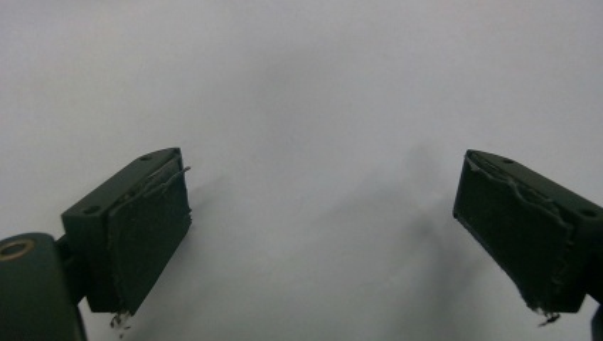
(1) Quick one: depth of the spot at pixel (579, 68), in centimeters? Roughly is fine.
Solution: 14 centimeters, roughly.
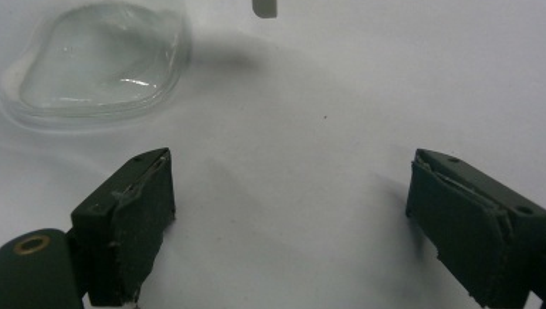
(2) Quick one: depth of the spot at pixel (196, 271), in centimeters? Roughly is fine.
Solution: 10 centimeters, roughly.
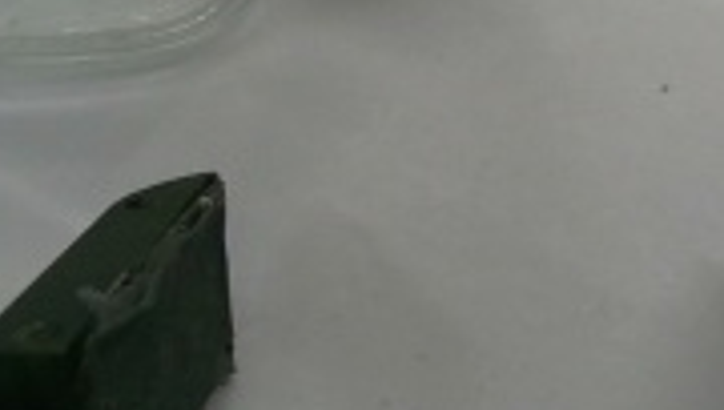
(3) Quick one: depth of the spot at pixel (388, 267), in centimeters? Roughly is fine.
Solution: 11 centimeters, roughly.
